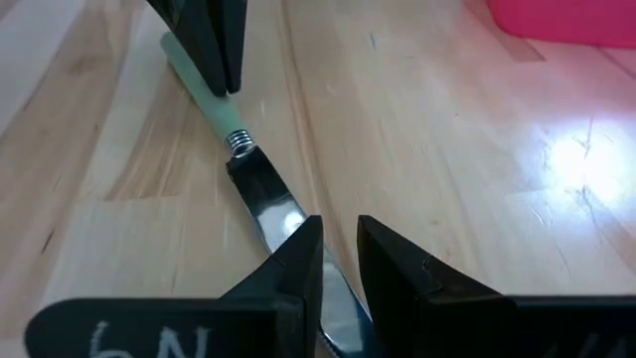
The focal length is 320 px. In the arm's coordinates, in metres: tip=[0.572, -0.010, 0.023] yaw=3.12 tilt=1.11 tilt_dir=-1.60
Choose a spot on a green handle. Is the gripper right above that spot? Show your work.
Green handle: pixel (217, 107)
Where the gripper would land: (342, 253)
Error right in the picture ≈ -0.059 m
Error up in the picture ≈ 0.073 m
Picture right, in the arm's axes = (cos(yaw), sin(yaw)) = (cos(3.12), sin(3.12)) = (-1.000, 0.022)
Picture up, in the arm's axes = (-sin(yaw), cos(yaw)) = (-0.022, -1.000)
Move = error right * picture right + error up * picture up = -0.059 * (-1.000, 0.022) + 0.073 * (-0.022, -1.000) = (0.057, -0.074) m
Goal = tip + move = (0.572, -0.010) + (0.057, -0.074) = (0.629, -0.084) m
Distance to move = sqrt(0.057^2 + (-0.074)^2) = 0.093 m
Lined up (within 0.02 m)? 0.093 >= 0.02, so no
